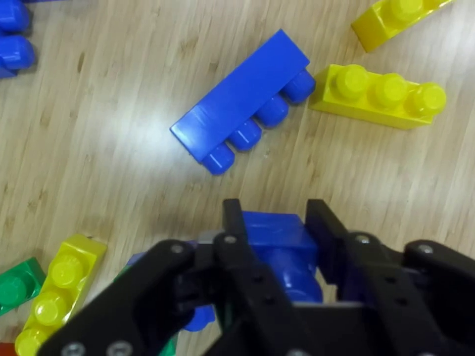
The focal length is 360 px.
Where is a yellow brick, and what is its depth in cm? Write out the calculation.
Location: (359, 94)
Edge pixels: (316, 83), (441, 110)
Apparent size = √((441 - 316)² + (110 - 83)²) = 128 px
Actual size ≈ 10.0 cm
Depth = focal length · actual size / apparent size = 360 · 10.0 / 128 = 28.1 cm
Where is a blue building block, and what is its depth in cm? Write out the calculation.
Location: (271, 73)
Edge pixels: (191, 155), (303, 54)
Apparent size = √((303 - 191)² + (155 - 54)²) = 151 px
Actual size ≈ 12.6 cm
Depth = focal length · actual size / apparent size = 360 · 12.6 / 151 = 30.0 cm
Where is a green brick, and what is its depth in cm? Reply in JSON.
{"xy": [14, 287], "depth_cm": 28.8}
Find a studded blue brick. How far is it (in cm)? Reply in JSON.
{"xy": [282, 244], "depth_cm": 14.9}
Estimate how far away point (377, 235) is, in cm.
34.5
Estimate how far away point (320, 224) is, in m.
0.149
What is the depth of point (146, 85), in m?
0.326
